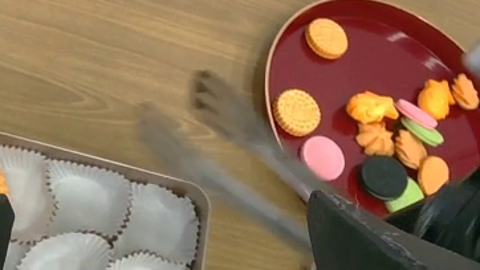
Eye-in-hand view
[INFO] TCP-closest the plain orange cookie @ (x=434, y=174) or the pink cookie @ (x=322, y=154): The pink cookie
